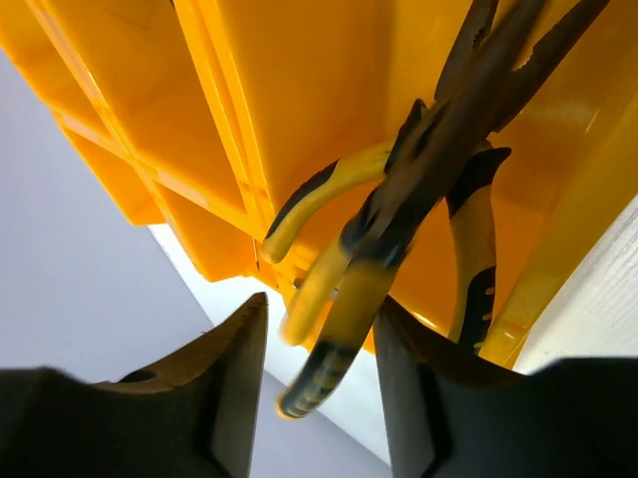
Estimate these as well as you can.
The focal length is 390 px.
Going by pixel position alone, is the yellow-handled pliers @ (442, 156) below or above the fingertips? Above
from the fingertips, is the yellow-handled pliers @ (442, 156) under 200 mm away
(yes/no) Yes
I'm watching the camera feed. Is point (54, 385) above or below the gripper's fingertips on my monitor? Below
